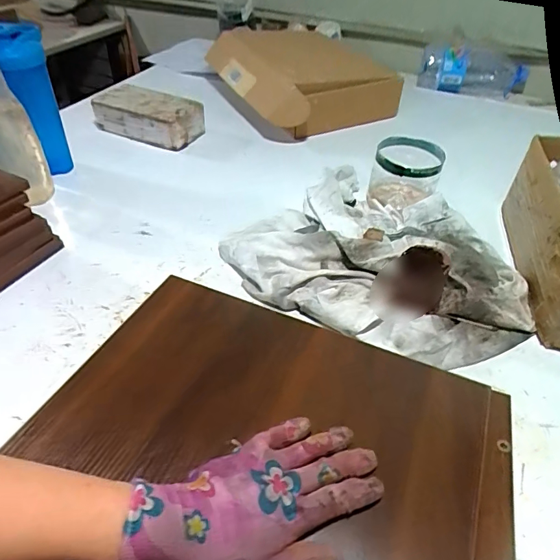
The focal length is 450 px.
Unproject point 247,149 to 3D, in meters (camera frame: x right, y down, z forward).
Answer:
(-0.066, -0.267, 0.912)

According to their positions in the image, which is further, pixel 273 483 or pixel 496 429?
pixel 496 429

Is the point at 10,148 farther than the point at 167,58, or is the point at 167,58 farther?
the point at 167,58

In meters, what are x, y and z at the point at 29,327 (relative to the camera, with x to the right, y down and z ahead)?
(-0.305, 0.058, 0.543)

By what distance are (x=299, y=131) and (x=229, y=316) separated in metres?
0.512

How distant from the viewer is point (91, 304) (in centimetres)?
56.4

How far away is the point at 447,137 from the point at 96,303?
0.967 m

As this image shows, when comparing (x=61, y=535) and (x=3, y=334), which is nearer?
(x=61, y=535)

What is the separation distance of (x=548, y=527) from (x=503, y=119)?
1.017m

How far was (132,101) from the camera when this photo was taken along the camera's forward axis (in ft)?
3.100

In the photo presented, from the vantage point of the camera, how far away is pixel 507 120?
3.678 ft

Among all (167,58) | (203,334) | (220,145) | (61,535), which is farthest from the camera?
(167,58)

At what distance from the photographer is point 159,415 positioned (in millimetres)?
422

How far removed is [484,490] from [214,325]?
0.294m

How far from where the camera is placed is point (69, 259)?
2.103ft

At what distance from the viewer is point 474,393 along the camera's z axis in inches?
17.01

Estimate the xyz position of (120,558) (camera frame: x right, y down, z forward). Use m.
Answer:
(-0.099, 0.173, 0.277)

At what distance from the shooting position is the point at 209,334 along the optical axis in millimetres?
476

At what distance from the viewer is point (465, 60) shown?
1.046 meters

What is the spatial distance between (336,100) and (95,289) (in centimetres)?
57.3

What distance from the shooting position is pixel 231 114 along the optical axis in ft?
3.052

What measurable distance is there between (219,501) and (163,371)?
16.7 cm

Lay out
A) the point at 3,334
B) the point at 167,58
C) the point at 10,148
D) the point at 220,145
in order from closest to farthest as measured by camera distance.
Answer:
the point at 3,334 < the point at 10,148 < the point at 220,145 < the point at 167,58
